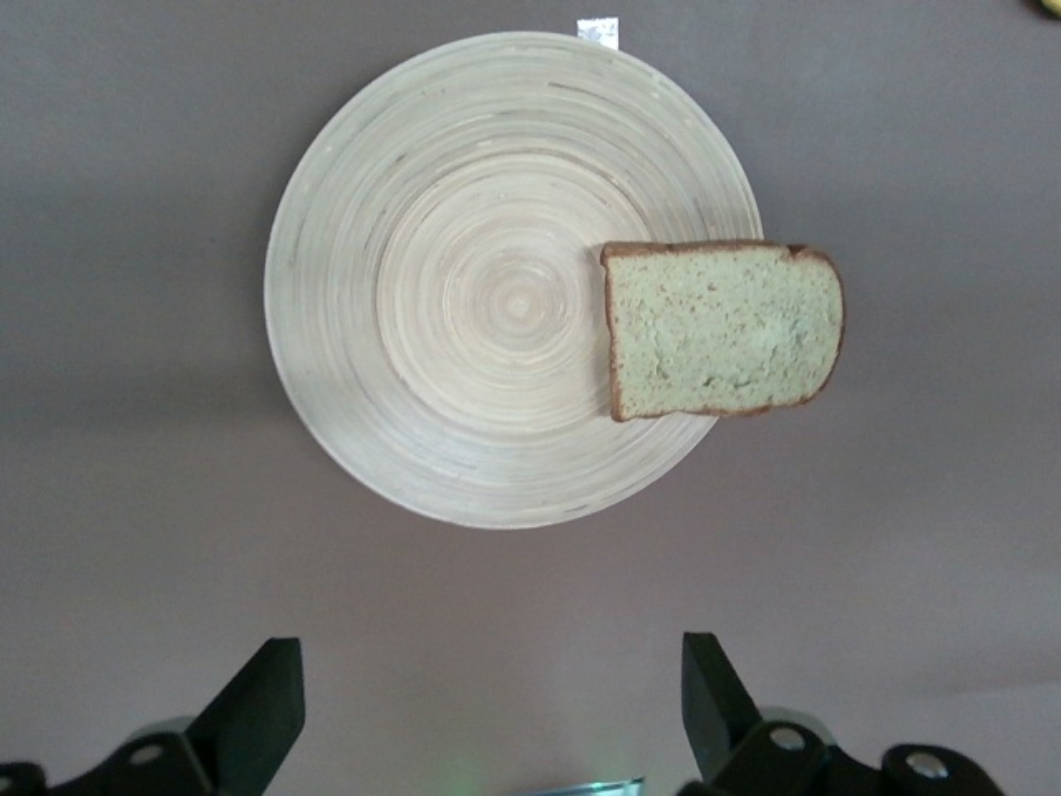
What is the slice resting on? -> The slice of bread is resting partly on the round plate, hanging over its right edge.
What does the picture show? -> It shows a slice of bread partly on a round, pale plate on a grey surface, seen from above with black gripper fingers at the bottom.
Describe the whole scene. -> A round, pale plate with a swirling ring pattern sits on a plain grey surface, with a slice of bread overhanging its right edge. Two black gripper fingers reach in from the bottom corners. A small silvery tag shows at the plate's top edge, a shiny greenish edge peeks in at the bottom, and a bit of something yellow is in the top right corner.
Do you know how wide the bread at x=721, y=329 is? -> 13.9 cm
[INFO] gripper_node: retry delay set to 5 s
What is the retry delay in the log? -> The retry delay is set to 5 s.
